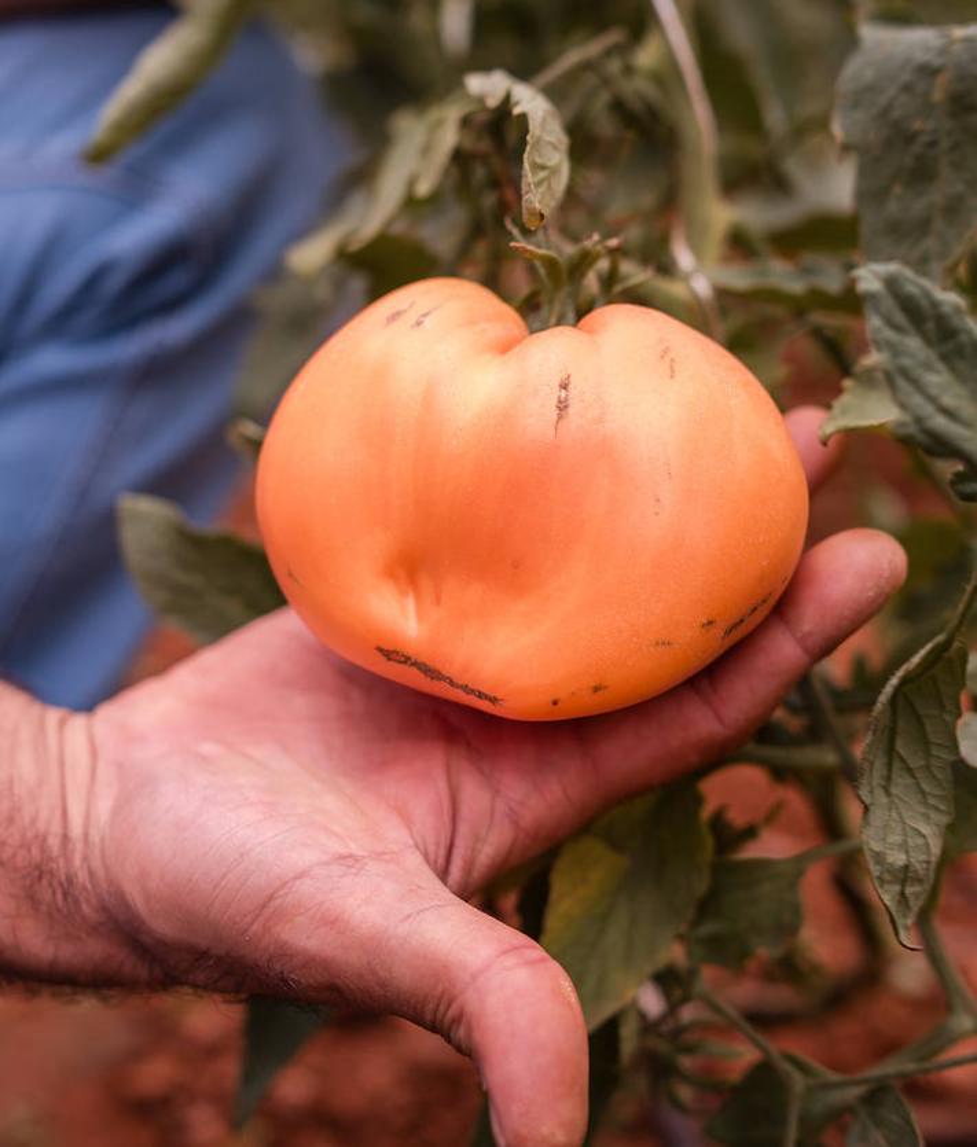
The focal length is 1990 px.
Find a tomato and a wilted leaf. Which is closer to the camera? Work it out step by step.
Tomato: at (529, 502), depth ≈ 37.9 cm
Wilted leaf: at (627, 894), depth ≈ 44.3 cm
Compare the depths: 37.9 < 44.3
Closer: tomato
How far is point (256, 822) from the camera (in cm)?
40.0
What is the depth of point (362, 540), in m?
0.391
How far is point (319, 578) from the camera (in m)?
0.399
